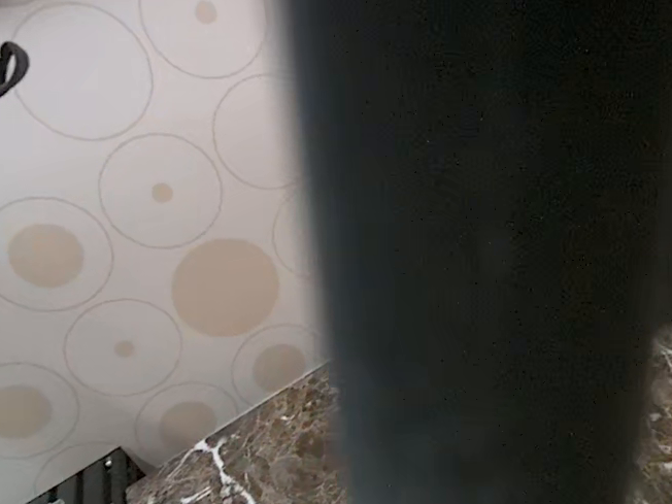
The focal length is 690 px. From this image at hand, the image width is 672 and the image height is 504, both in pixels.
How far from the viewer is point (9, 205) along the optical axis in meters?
0.68

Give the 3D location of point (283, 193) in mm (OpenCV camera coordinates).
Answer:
(-43, -53, 736)

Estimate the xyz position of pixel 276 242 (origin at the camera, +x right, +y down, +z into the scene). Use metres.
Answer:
(-0.052, -0.006, 0.753)

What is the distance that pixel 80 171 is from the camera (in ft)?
2.26

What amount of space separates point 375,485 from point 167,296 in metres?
0.71

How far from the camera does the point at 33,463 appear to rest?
778mm

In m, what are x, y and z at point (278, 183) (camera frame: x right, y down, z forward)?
(-0.048, -0.061, 0.732)

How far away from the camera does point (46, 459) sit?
781 mm

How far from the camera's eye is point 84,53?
25.76 inches

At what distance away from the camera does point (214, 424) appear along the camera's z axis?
2.670 feet

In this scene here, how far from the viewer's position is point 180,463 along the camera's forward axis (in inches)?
28.60

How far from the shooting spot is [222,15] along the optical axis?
66.5cm

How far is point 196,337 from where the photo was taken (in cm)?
77.0
